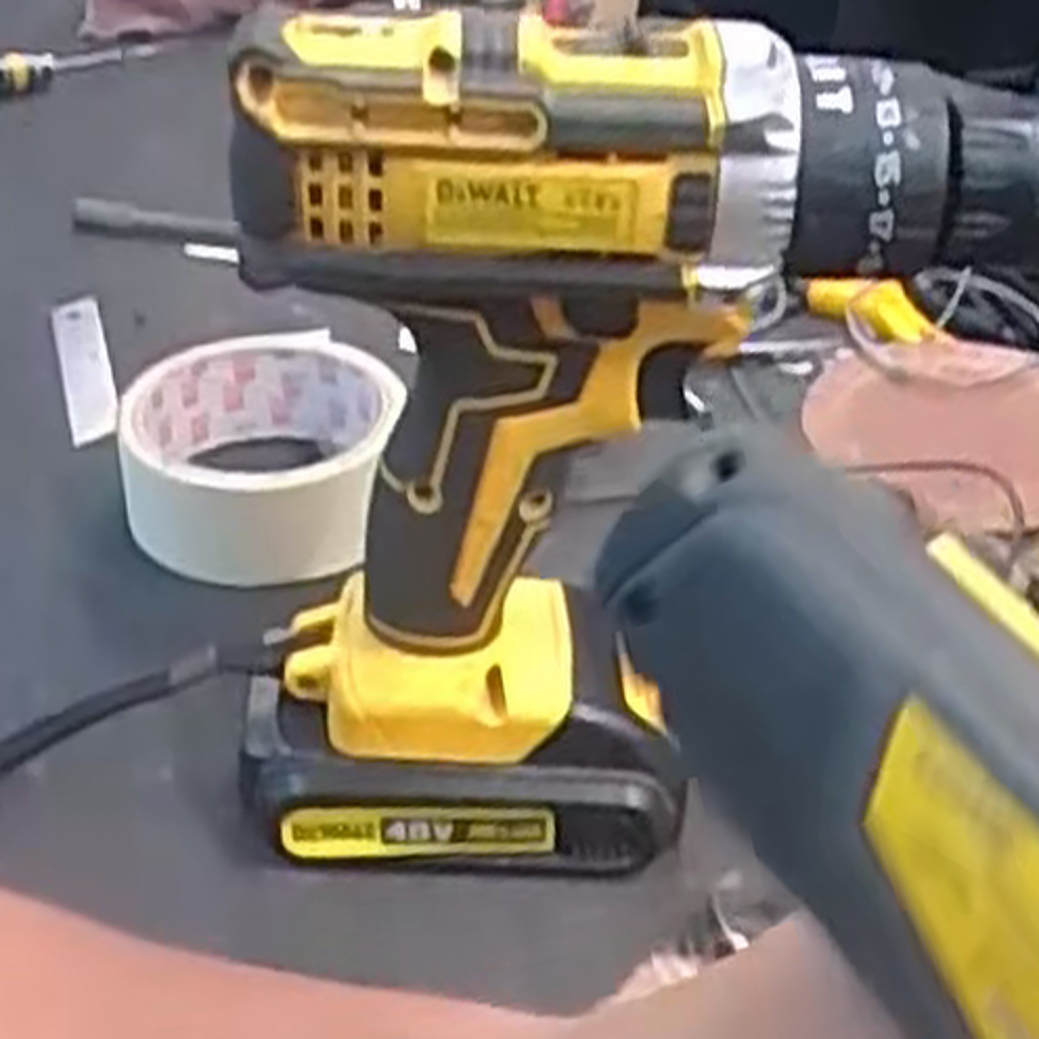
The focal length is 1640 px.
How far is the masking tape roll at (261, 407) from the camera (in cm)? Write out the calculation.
Endpoints: (117, 411), (401, 411)
Actual size ≈ 9.1 cm
Size in pixels = 401 - 117 = 284 px
Distance = focal length · actual size / size in pixels = 1640 · 9.1 / 284 = 52.5 cm
